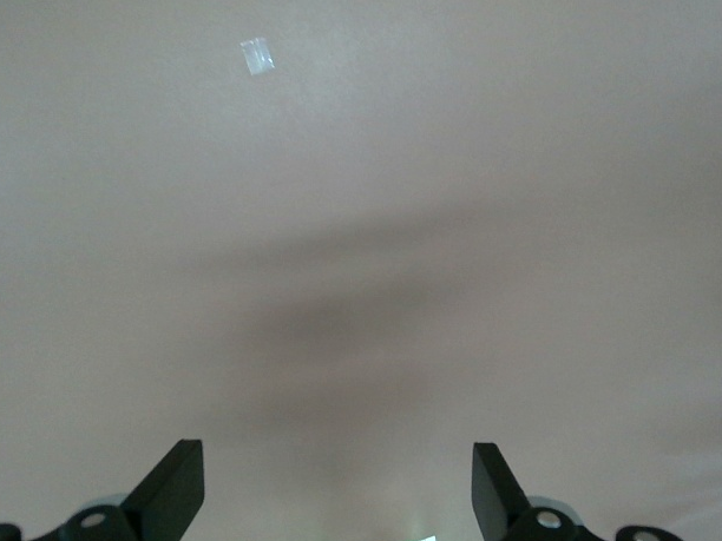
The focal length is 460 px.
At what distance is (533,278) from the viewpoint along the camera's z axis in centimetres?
53.4

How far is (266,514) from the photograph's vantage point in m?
0.611

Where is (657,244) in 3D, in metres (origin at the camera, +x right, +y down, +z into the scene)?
(0.351, -0.031, 0.531)

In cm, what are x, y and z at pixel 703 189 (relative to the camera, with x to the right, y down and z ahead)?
(39.3, -9.3, 51.5)

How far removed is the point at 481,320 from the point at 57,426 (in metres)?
0.528

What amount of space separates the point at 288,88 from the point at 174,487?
16.08 inches

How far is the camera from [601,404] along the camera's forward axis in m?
0.594

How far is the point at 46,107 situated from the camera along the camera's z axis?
0.447 metres

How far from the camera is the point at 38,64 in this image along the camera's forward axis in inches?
17.15

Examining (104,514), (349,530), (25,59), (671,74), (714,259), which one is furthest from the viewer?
(349,530)

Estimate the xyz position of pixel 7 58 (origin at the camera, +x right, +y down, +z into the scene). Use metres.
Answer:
(-0.329, -0.198, 0.433)

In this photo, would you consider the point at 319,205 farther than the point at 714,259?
No

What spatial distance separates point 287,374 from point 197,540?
285 mm

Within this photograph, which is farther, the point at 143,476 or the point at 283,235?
the point at 143,476

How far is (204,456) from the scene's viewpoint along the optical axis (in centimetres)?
57.5

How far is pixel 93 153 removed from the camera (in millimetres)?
462

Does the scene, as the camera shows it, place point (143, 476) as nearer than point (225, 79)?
No

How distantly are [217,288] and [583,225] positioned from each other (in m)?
0.421

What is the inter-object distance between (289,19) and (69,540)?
452 mm

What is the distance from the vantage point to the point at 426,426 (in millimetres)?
585

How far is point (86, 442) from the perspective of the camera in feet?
1.833

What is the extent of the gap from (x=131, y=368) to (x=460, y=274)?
1.309ft

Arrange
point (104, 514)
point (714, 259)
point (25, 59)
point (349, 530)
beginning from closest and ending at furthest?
point (104, 514), point (25, 59), point (714, 259), point (349, 530)
